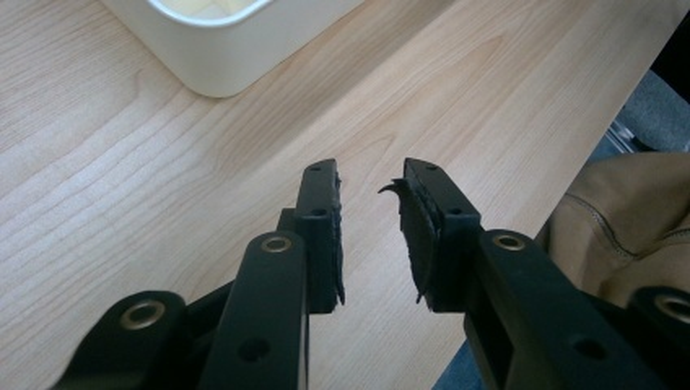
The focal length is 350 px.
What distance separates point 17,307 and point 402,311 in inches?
7.80

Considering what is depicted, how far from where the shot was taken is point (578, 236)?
27.9 cm

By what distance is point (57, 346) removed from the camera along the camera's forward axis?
167mm

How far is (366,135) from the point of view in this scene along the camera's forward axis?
23.9cm

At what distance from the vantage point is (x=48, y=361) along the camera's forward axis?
16.5 cm

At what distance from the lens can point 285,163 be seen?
0.219 metres

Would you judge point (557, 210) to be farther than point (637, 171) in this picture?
No

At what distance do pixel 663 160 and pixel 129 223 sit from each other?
426 millimetres

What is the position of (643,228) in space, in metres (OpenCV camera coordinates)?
(0.252, 0.028, 0.295)

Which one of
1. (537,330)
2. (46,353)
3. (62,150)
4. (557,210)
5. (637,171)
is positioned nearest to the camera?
(537,330)

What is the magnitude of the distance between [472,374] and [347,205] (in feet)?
0.570

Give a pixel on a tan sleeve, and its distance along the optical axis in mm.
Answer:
(625, 226), 295 mm

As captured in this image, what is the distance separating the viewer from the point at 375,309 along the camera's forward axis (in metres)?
0.212

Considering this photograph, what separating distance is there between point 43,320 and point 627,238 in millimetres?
400

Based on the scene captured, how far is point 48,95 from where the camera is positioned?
192 millimetres

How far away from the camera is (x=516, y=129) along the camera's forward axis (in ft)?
0.906

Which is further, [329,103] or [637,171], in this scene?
[637,171]

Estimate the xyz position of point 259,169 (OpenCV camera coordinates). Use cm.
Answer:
(-5.2, -1.5, 21.3)
